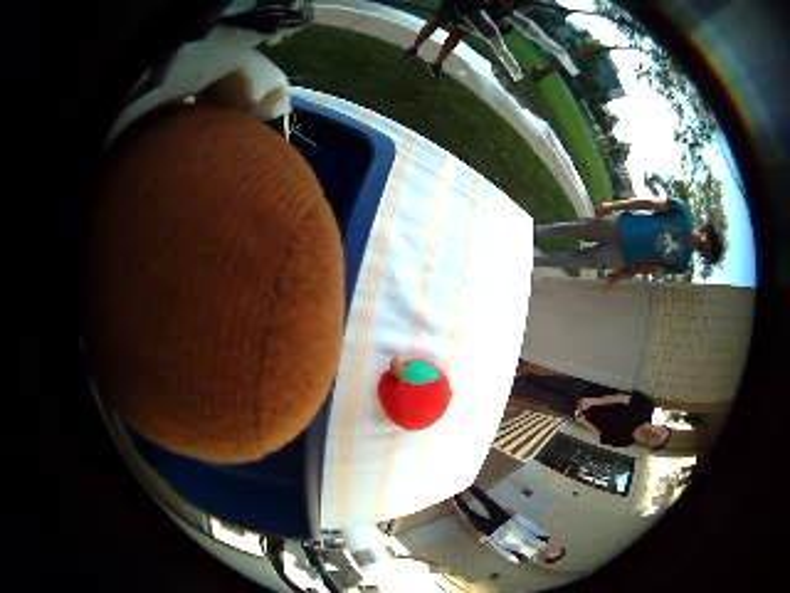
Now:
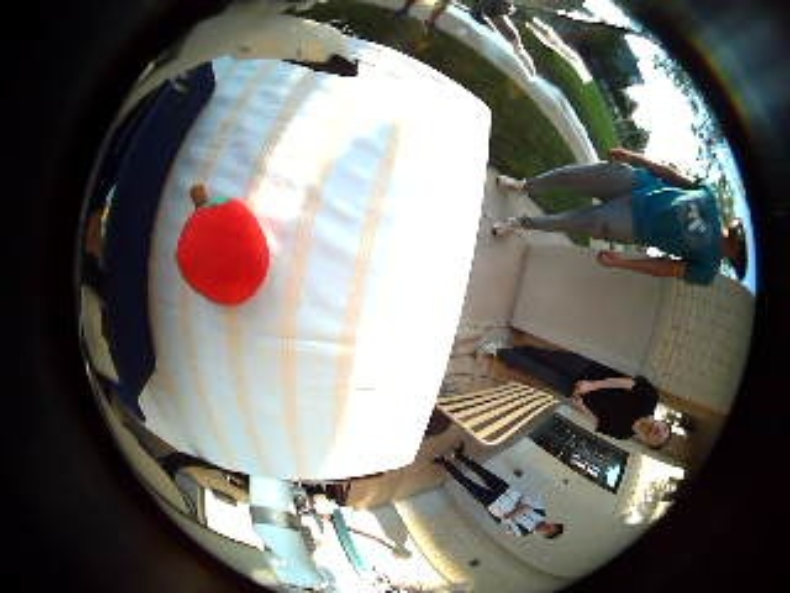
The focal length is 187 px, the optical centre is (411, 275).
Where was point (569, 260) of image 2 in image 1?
[562, 292]
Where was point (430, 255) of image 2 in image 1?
[503, 349]
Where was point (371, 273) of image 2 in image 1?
[477, 370]
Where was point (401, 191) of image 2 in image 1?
[493, 314]
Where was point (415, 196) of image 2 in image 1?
[499, 315]
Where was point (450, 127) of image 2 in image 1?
[514, 251]
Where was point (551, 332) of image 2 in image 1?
[551, 359]
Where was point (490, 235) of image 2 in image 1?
hidden
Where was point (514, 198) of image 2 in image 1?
hidden
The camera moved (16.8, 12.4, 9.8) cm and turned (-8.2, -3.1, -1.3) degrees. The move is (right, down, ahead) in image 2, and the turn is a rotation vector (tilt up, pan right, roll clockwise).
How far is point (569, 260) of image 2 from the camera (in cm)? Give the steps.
Match in image 1: (562, 292)
Lens distortion: too large to triangulate
Depth by eye ≈ 120.5 cm
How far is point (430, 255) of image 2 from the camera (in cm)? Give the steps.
Match in image 1: (503, 349)
Lens distortion: too large to triangulate
Depth by eye ≈ 23.4 cm
